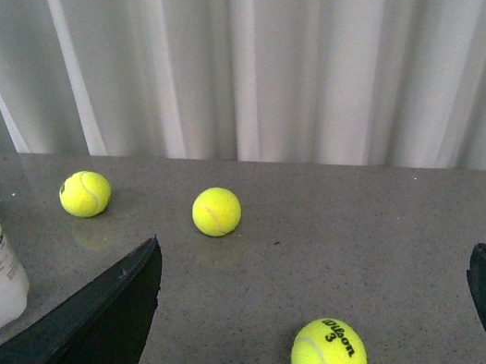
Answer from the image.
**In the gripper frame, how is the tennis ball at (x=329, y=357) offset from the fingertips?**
34 mm to the right, 222 mm down, 111 mm forward.

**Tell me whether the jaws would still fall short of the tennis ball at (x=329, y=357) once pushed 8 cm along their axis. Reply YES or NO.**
YES.

